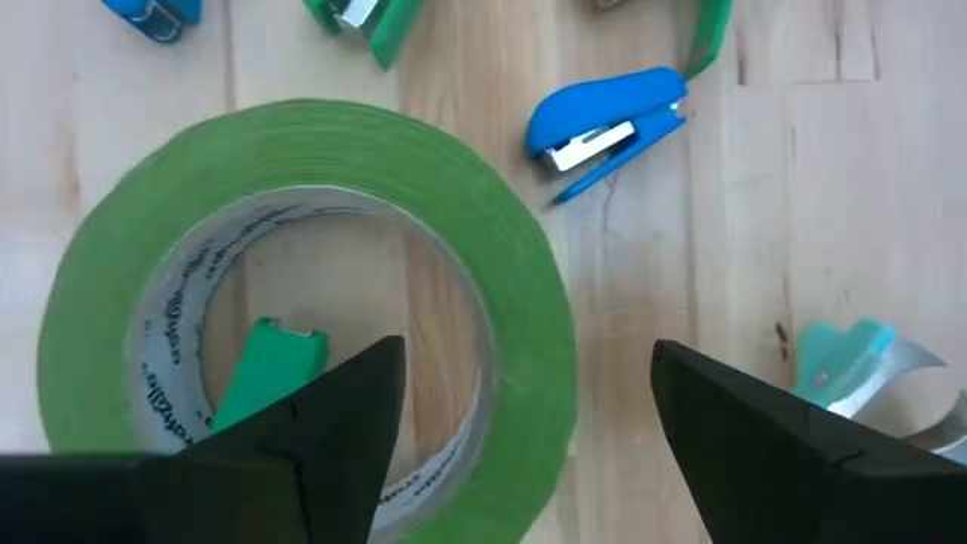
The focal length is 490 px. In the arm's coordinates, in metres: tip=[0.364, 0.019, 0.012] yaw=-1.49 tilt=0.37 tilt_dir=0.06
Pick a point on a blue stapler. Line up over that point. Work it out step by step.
Blue stapler: at (608, 129)
Spot straight below the gripper: (532, 356)
Gap right in the image ~ 0.019 m
Gap up in the image ~ 0.054 m
Image right, in the arm's axes = (cos(yaw), sin(yaw)) = (cos(-1.49), sin(-1.49)) = (0.081, -0.997)
Image up, in the arm's axes = (-sin(yaw), cos(yaw)) = (0.997, 0.081)
Move = gap right * image right + gap up * image up = 0.019 * (0.081, -0.997) + 0.054 * (0.997, 0.081) = (0.055, -0.015) m
Goal = tip + move = (0.364, 0.019) + (0.055, -0.015) = (0.419, 0.004) m
Distance to move = sqrt(0.055**2 + (-0.015)**2) = 0.057 m
Lined up before the move (within 0.02 m)? 0.057 >= 0.02, so no
